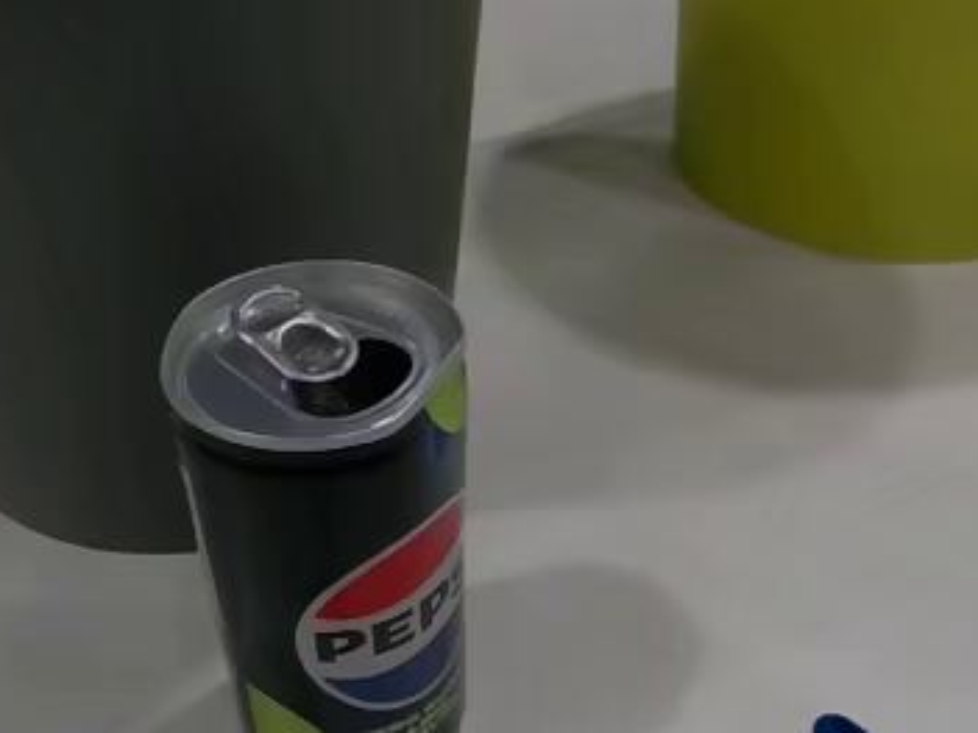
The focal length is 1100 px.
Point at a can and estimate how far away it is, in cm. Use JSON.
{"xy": [324, 452], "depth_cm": 17.3}
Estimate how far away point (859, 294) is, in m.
0.375
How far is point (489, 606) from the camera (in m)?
0.277
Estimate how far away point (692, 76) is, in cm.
41.1
